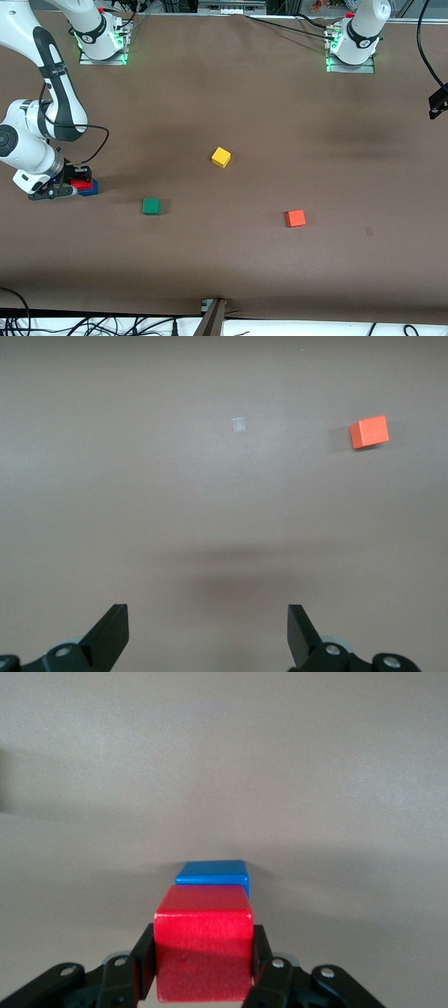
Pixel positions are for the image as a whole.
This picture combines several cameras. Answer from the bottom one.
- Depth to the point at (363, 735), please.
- 21.3 centimeters
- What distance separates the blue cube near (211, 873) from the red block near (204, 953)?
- 6.1 centimeters
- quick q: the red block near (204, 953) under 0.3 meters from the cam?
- yep
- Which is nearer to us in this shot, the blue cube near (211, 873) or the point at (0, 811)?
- the blue cube near (211, 873)
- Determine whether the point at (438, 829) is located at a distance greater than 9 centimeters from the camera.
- yep
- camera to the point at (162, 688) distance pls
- 20.9 centimeters
